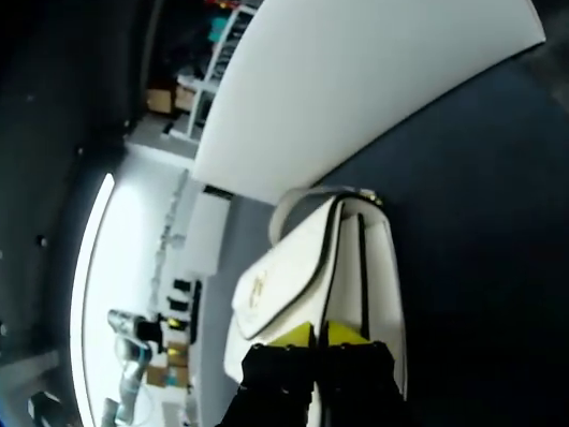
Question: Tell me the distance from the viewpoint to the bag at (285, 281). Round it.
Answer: 15 cm

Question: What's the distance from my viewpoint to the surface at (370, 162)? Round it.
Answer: 19 cm

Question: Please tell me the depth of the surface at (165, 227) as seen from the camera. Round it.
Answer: 227 cm

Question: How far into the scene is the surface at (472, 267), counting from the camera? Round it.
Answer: 8 cm

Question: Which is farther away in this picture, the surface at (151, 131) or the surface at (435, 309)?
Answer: the surface at (151, 131)

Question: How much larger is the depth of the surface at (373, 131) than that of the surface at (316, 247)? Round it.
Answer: 6 cm

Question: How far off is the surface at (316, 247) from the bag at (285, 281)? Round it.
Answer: 4 cm

